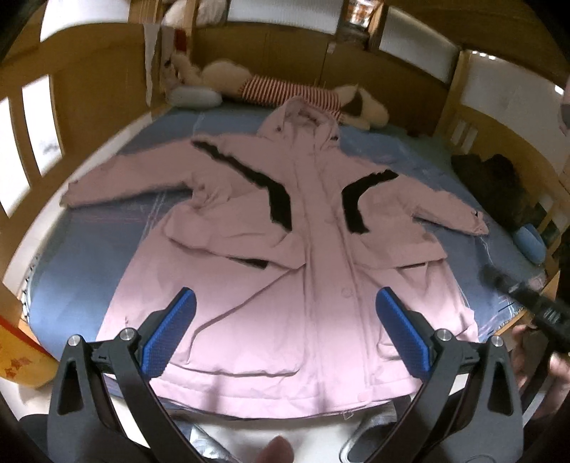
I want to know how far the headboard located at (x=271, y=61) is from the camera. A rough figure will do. Approx. 1059 mm
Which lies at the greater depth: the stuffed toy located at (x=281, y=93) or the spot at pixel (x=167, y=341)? The stuffed toy located at (x=281, y=93)
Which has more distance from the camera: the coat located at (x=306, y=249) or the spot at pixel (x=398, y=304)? The coat located at (x=306, y=249)
